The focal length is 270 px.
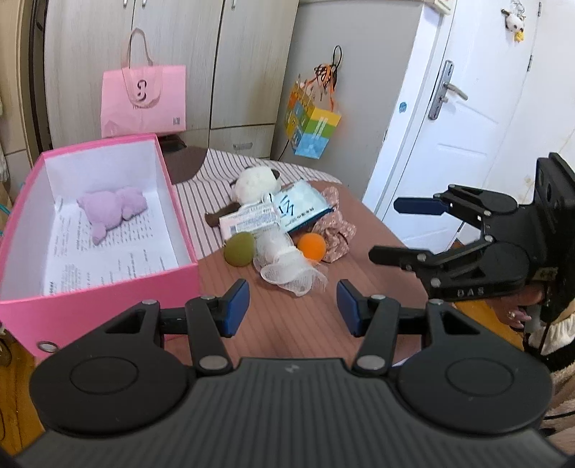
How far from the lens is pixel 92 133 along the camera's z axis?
2.586 feet

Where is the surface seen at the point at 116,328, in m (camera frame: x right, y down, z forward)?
(-0.058, 0.035, 0.071)

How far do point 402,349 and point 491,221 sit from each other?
0.19 m

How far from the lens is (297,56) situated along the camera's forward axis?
1.07 meters

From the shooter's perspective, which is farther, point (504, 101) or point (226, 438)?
point (504, 101)

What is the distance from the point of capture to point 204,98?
998mm

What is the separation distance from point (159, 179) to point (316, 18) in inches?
40.06

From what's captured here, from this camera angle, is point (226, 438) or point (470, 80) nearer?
point (226, 438)

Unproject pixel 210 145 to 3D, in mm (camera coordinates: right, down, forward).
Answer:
(-365, -349, 1154)

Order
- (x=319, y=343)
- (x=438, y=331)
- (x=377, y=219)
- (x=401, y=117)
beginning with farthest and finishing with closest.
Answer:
1. (x=401, y=117)
2. (x=377, y=219)
3. (x=319, y=343)
4. (x=438, y=331)

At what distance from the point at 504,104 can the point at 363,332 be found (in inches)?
55.28

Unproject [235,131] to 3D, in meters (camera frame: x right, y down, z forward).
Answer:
(-0.257, -0.420, 1.184)

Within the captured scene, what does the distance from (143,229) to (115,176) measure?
11.0 centimetres

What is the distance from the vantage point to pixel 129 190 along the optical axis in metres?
0.37

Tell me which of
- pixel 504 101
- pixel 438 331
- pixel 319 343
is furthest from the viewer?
pixel 504 101

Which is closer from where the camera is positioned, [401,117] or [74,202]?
[74,202]

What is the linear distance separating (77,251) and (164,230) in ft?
0.46

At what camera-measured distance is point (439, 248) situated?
1.48 meters

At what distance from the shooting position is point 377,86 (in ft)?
2.41

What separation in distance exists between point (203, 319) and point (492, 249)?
0.19 meters

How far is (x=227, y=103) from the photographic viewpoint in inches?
42.16

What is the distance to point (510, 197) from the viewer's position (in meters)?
0.20

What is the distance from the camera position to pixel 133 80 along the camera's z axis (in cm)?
72.1
